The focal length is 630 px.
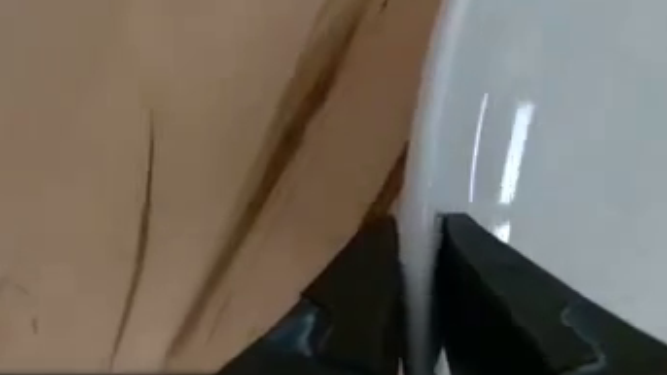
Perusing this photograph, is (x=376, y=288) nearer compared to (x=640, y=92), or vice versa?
(x=376, y=288)

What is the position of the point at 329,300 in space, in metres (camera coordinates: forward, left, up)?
(0.074, 0.000, -0.013)

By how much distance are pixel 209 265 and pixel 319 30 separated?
2.61 inches

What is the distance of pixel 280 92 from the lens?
0.159 meters

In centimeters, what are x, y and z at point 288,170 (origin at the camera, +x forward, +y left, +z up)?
(16.3, 1.1, 0.5)

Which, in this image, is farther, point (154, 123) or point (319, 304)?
point (154, 123)

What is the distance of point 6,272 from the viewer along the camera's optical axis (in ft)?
0.497

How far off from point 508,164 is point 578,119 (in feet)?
0.075

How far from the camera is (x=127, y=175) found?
154 mm

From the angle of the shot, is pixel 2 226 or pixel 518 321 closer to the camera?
pixel 518 321

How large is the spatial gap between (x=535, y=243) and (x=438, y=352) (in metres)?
0.057

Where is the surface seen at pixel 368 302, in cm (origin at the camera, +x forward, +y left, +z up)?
(7.3, -0.4, -1.3)

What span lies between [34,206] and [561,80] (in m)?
0.125

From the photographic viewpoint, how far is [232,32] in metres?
0.154

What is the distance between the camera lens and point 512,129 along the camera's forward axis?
13.3 cm

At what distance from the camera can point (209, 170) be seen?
159mm

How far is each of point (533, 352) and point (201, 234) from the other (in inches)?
4.32

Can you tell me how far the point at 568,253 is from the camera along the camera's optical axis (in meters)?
0.148

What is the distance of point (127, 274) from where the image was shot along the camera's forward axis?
0.158 meters

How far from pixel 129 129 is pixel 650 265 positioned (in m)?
0.135

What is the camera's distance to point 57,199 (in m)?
0.151
